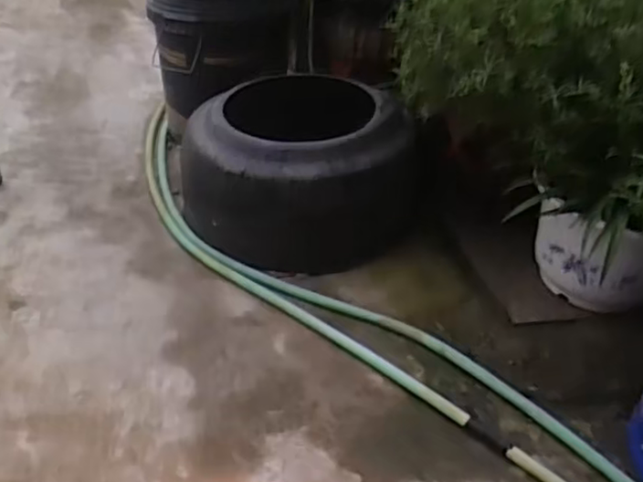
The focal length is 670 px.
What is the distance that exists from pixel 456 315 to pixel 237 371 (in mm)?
402

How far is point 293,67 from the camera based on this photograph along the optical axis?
190.9 centimetres

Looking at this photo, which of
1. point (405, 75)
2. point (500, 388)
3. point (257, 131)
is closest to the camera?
point (500, 388)

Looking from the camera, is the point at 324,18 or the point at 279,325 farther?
the point at 324,18

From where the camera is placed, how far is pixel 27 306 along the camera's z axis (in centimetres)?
118.5

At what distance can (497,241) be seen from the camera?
4.355 feet

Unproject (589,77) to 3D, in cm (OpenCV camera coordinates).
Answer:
(41.7, -25.6, 107.6)

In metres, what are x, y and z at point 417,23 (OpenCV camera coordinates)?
(0.169, -0.385, 1.200)

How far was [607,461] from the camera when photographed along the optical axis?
1009 mm

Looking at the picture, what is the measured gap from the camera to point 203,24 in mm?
1581

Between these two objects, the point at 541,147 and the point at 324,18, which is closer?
the point at 541,147

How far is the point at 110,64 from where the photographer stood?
2.275 m

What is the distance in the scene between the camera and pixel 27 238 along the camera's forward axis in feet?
4.535

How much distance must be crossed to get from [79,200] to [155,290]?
0.422 meters

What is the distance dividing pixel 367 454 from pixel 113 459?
1.202ft

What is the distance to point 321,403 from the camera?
3.495 ft

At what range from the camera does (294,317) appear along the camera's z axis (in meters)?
1.226

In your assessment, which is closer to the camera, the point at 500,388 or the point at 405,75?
the point at 500,388

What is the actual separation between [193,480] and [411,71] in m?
0.770

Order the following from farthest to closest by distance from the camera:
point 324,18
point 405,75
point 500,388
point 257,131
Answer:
point 324,18
point 257,131
point 405,75
point 500,388

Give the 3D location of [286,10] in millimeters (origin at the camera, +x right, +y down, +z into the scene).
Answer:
(-96, -626, 1820)

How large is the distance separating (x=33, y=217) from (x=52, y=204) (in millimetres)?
69

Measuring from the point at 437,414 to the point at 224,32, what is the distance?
1084mm
